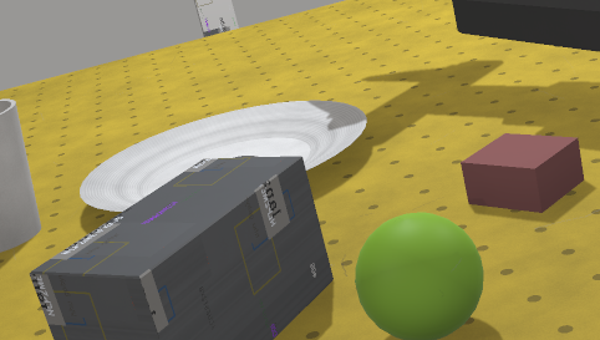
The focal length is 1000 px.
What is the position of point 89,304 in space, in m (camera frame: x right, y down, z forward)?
(-0.088, 0.056, 0.425)

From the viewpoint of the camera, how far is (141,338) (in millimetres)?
417

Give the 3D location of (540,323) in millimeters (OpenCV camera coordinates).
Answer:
(105, 67, 430)

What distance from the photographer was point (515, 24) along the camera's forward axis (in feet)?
0.971

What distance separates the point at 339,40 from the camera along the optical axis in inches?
42.46

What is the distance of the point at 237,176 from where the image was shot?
0.493 m

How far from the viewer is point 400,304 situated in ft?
1.354

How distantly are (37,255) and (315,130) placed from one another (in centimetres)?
22.0

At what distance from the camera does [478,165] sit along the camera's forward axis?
556mm

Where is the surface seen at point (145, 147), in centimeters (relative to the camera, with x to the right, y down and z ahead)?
(-12.1, -1.7, 79.4)

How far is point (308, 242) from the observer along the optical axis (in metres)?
0.502

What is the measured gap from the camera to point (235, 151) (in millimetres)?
768

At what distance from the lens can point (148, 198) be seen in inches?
19.39
